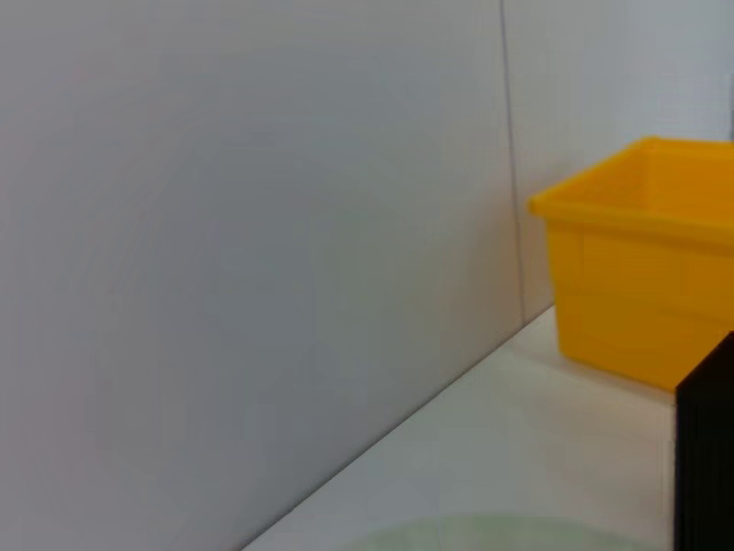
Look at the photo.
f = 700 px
1. Distance from camera: which is greater, pixel (280, 214) or pixel (618, 179)? Reply in plain English.
Pixel (618, 179) is further.
2. Distance of pixel (321, 241) relative to pixel (406, 466)? No need to be exact. Reply in plain English.
They're about 14 centimetres apart.
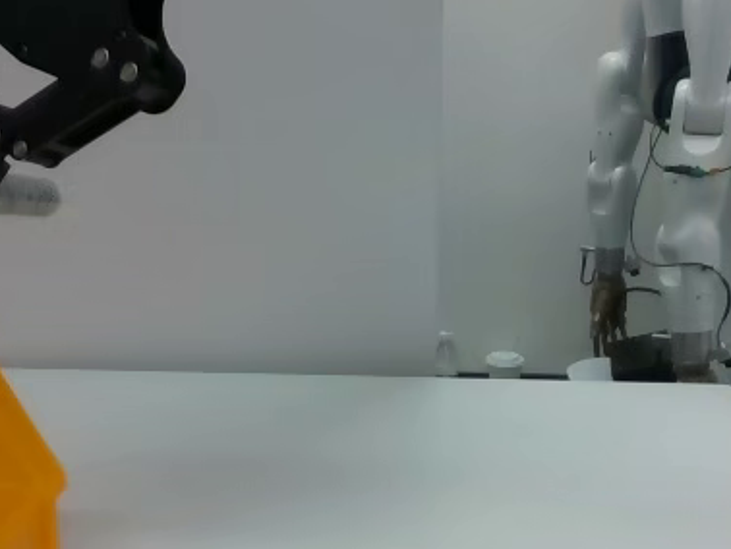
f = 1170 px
3. Distance from camera: which is greater, pixel (24, 304) or pixel (575, 86)? Reply in plain English.
Pixel (575, 86) is further.
4. Distance of pixel (24, 304) relative to pixel (575, 86)? No need to be exact. Reply in plain English.
They're about 184 centimetres apart.
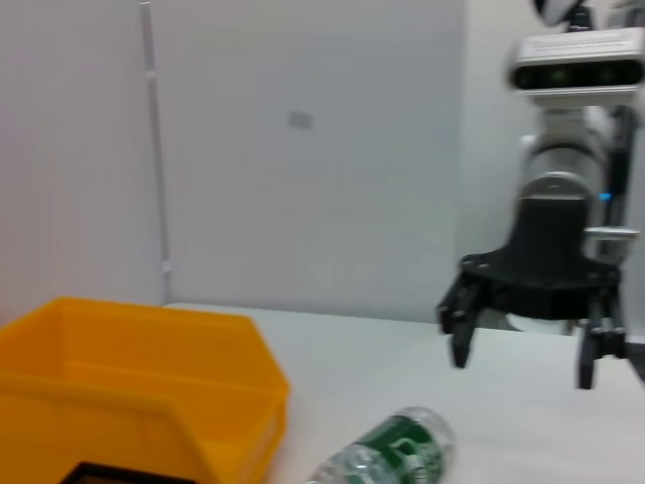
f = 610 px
5. Distance from camera: which is greater, pixel (554, 25) or pixel (402, 260)? Reply in plain English.
Pixel (554, 25) is further.
6. Distance of pixel (554, 25) relative to pixel (73, 35)? No need to be exact. Reply in plain English.
They're about 177 centimetres apart.
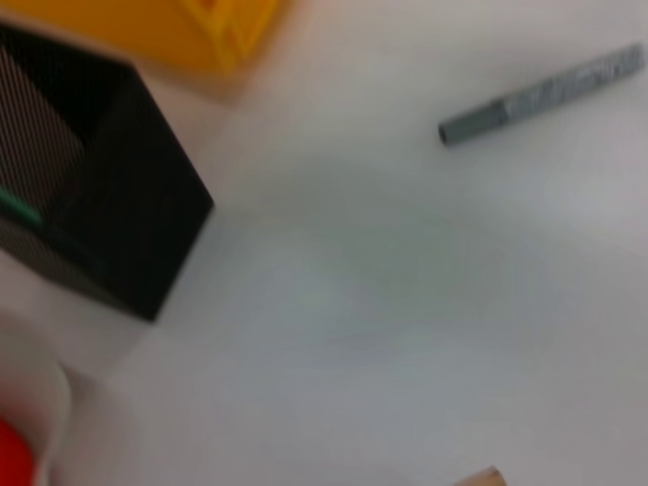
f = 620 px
7. Distance from camera: which is greater, pixel (332, 290) or pixel (276, 82)? Reply in plain English.
Pixel (276, 82) is further.
8. Distance of pixel (194, 359) relative to pixel (411, 100)? No need to be exact. Reply in plain English.
They're about 19 centimetres apart.
